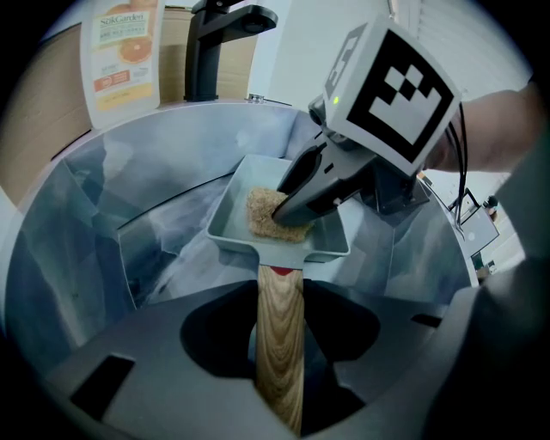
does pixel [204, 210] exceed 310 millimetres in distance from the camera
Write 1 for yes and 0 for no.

0

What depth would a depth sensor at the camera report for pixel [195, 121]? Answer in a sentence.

I'd say 133 millimetres.

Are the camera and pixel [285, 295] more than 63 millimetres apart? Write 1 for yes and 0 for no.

1

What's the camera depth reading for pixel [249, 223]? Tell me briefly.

About 168 millimetres from the camera.

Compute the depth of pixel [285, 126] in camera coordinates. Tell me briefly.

Maybe 267 millimetres.

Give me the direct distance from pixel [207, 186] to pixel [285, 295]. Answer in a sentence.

The distance is about 219 millimetres.

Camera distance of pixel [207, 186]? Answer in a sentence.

The camera is 218 millimetres from pixel [207, 186].

